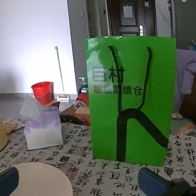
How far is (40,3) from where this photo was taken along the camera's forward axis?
8.340ft

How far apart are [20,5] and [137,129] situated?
309.6cm

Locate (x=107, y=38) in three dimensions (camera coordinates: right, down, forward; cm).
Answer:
(1.9, -11.5, 34.3)

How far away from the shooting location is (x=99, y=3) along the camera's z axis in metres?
4.029

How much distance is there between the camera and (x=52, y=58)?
2864 millimetres

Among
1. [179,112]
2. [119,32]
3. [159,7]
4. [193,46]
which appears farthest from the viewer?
[119,32]

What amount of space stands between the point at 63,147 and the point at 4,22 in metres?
3.218

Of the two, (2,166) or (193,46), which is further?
(193,46)

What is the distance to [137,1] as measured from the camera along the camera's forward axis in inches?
166.85

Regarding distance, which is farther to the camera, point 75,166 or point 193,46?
point 193,46

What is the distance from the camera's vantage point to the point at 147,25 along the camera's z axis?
4405mm

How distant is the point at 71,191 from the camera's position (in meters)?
0.304

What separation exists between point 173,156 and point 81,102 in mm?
1065

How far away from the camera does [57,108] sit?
58.7 cm

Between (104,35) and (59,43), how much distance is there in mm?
1995

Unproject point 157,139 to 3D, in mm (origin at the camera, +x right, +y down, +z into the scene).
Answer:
(132, 87, 380)

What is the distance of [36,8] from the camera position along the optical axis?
8.506 feet

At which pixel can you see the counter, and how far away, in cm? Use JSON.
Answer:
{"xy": [103, 169], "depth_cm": 40.1}
